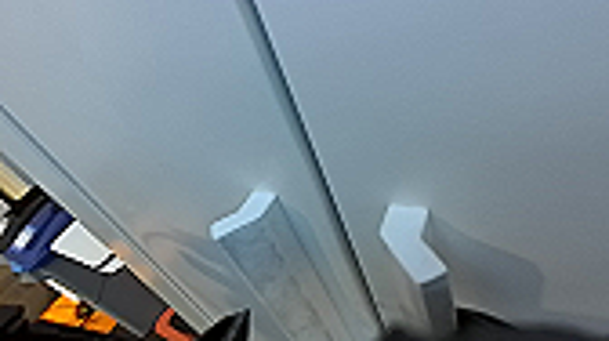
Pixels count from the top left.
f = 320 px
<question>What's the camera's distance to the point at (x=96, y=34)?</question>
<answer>13.1 centimetres</answer>
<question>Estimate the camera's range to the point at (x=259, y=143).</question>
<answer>12.6 centimetres</answer>
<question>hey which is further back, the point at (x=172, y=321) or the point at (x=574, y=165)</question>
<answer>the point at (x=172, y=321)</answer>
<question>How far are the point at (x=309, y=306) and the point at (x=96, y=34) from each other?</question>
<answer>16.5 centimetres</answer>
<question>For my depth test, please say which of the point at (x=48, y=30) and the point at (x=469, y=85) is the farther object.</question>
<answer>the point at (x=48, y=30)</answer>
